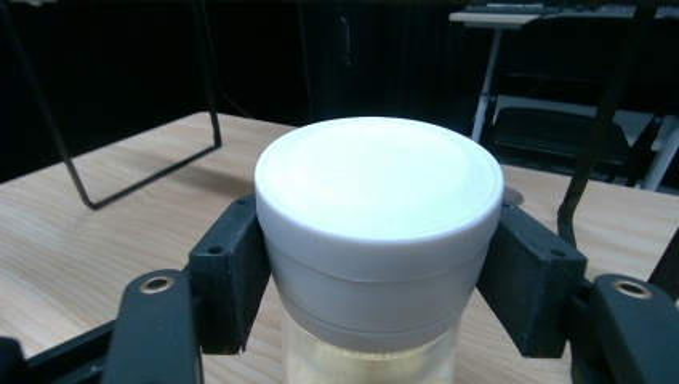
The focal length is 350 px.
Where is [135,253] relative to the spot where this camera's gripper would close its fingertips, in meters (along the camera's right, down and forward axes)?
(-0.224, 0.059, 0.253)

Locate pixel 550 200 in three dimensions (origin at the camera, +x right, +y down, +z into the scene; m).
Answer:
(0.266, 0.011, 0.436)

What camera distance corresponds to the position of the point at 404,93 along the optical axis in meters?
2.256

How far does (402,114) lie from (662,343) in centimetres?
235.2

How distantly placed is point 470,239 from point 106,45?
142.5 cm

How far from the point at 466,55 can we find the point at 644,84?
43.62 inches

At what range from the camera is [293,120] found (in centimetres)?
177.0

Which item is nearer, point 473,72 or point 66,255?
point 66,255

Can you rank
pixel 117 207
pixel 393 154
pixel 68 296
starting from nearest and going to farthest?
pixel 393 154 → pixel 68 296 → pixel 117 207

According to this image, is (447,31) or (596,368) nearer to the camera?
(596,368)

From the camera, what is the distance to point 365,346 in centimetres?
7.8

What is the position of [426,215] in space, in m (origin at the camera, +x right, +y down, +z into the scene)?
(0.017, 0.005, 0.069)

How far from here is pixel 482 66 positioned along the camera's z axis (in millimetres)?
1931

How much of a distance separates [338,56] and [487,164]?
1753 millimetres

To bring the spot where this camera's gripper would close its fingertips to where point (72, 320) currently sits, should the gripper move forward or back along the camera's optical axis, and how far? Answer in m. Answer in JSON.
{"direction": "forward", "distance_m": 0.178}

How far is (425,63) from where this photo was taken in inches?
83.57

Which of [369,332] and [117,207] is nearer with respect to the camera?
[369,332]

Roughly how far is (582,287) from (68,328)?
1.169 feet

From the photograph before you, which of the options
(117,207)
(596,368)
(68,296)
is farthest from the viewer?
(117,207)

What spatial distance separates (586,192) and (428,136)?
1.526 feet

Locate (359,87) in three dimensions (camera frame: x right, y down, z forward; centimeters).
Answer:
(11.8, -60.6, 201.5)

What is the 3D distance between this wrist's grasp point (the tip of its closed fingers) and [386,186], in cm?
3.6

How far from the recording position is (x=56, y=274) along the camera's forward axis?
0.338 metres

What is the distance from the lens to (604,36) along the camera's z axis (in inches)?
36.76

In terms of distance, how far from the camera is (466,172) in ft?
0.267

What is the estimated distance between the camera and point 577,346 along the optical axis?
0.068m

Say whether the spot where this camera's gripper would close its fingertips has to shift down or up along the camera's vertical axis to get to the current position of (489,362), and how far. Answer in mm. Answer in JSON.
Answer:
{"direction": "down", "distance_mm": 116}
